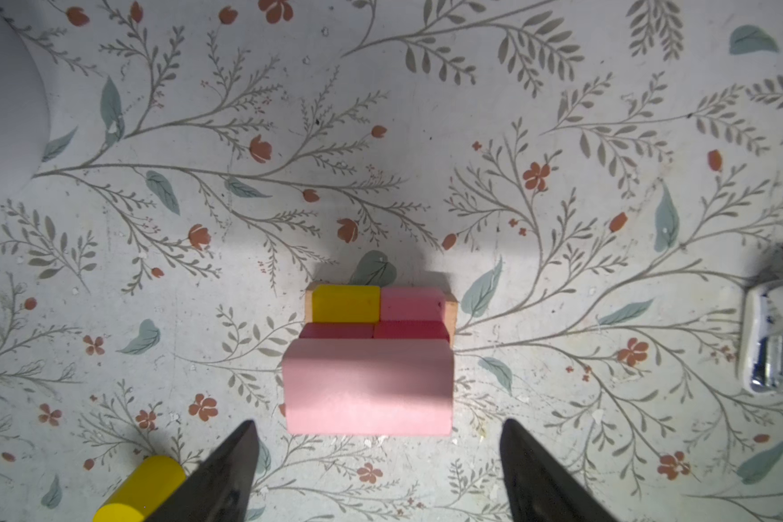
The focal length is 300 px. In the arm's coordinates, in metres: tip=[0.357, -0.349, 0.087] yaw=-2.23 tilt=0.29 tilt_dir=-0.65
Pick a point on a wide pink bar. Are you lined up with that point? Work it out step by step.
Wide pink bar: pixel (367, 387)
Where the gripper would land: (375, 413)
Error right in the picture ≈ -0.003 m
Error up in the picture ≈ 0.010 m
Picture right, in the arm's axes = (cos(yaw), sin(yaw)) = (cos(-2.23), sin(-2.23)) = (-0.612, -0.790)
Picture up, in the arm's axes = (-sin(yaw), cos(yaw)) = (0.790, -0.612)
Move = error right × picture right + error up × picture up = -0.003 × (-0.612, -0.790) + 0.010 × (0.790, -0.612) = (0.010, -0.004) m
Goal = tip + move = (0.357, -0.349) + (0.010, -0.004) = (0.367, -0.353) m
Length of the move = √(0.010² + (-0.004)²) = 0.011 m
Lined up (within 0.02 m)? 0.011 < 0.02, so yes
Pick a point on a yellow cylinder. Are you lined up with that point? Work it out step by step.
Yellow cylinder: pixel (140, 494)
Where the gripper would land: (375, 413)
Error right in the picture ≈ -0.127 m
Error up in the picture ≈ -0.073 m
Picture right, in the arm's axes = (cos(yaw), sin(yaw)) = (cos(-2.23), sin(-2.23)) = (-0.612, -0.790)
Picture up, in the arm's axes = (-sin(yaw), cos(yaw)) = (0.790, -0.612)
Move = error right × picture right + error up × picture up = -0.127 × (-0.612, -0.790) + (-0.073) × (0.790, -0.612) = (0.020, 0.145) m
Goal = tip + move = (0.357, -0.349) + (0.020, 0.145) = (0.377, -0.204) m
Length of the move = √(0.020² + 0.145²) = 0.146 m
Lined up (within 0.02 m)? 0.146 ≥ 0.02, so no
